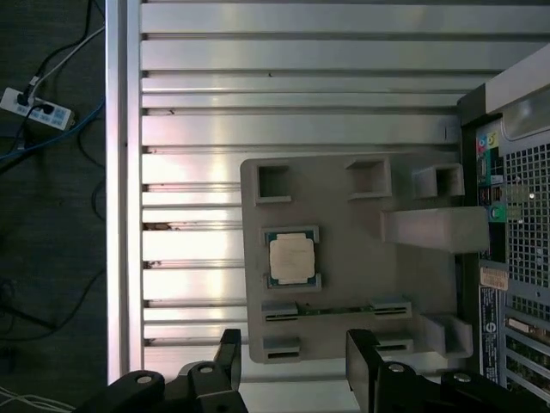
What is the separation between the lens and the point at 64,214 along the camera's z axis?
3.746ft

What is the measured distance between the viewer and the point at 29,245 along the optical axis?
114.1 centimetres

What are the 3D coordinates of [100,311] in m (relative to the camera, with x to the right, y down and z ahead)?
(-0.583, 0.339, 1.140)

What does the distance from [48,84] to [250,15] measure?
3.672 feet

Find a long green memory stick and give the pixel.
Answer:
[334,311]

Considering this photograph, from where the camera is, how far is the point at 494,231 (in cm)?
31.7

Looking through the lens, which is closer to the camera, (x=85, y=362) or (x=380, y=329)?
(x=380, y=329)

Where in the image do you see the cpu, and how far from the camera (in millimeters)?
(291, 259), 331 millimeters

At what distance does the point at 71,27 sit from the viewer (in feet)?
3.82

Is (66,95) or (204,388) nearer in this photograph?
(204,388)

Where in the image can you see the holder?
[352, 259]

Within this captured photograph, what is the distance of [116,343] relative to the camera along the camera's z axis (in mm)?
344

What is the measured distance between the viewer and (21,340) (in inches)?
44.95

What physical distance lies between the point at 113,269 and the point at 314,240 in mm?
207

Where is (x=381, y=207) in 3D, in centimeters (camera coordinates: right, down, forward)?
(11.1, -0.4, 34.9)

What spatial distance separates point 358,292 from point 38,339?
1.24m

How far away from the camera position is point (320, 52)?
35.7cm

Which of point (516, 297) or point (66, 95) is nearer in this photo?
point (516, 297)

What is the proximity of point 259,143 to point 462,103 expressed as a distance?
208 mm

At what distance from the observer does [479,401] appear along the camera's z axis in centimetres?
9.9
